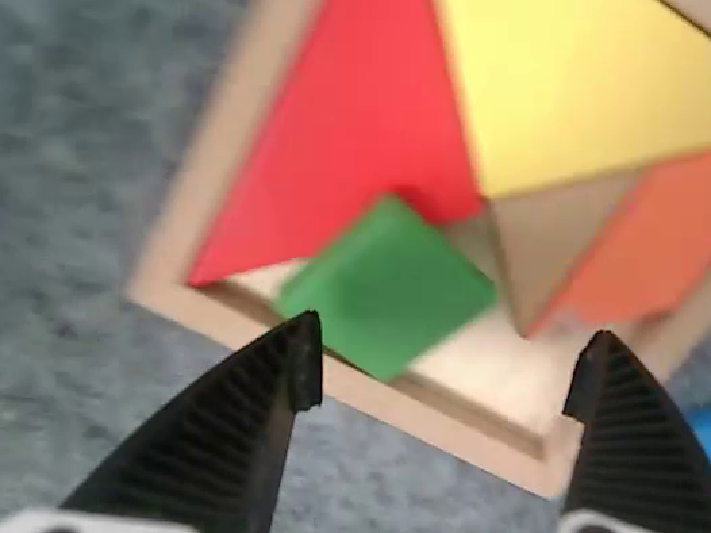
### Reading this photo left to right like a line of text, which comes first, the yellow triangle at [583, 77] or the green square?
the green square

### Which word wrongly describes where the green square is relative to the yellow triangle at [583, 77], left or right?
right

